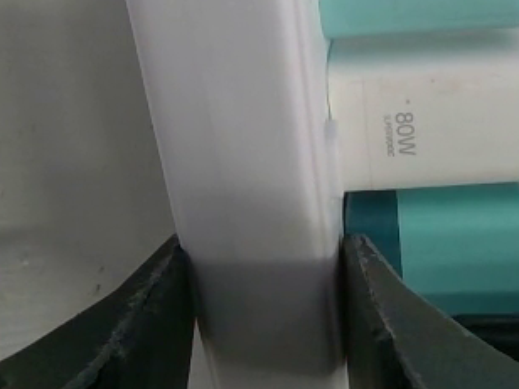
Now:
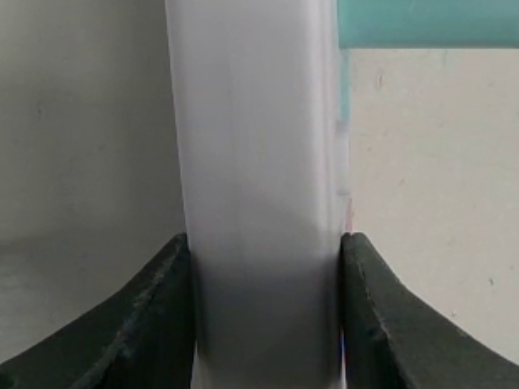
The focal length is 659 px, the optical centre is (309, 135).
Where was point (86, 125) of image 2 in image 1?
[13, 104]
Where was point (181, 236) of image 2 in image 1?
on the gripper
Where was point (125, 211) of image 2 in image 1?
[67, 191]
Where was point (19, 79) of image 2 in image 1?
out of view
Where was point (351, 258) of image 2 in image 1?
on the gripper
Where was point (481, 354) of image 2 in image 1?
on the gripper
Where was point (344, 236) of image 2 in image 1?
on the gripper
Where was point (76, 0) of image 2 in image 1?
out of view
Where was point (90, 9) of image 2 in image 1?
out of view
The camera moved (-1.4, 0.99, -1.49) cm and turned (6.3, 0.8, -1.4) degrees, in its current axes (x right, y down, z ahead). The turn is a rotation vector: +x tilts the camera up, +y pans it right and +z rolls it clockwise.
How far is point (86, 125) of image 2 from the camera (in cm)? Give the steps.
Same point in image 1: (13, 104)
Lens distortion: small
Without the rotation = (13, 104) rotated by (-6.3, -0.8, 1.4) degrees = (2, 169)
Shift in x = 2 − 86 = -84 px
Pixels from centre = 2 − 309 = -307 px
Depth = (focal length × move right − pixels from centre × move ahead) / shift = (659 × (-1.4) − (-307) × (-1.49)) / (-84) = (-922.6 − 457.43) / (-84) = -1380.03 / (-84) = 16.4 cm
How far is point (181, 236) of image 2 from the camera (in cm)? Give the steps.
Same point in image 1: it moves with the camera, so can't triangulate
Estimated depth ≈ 13.9 cm
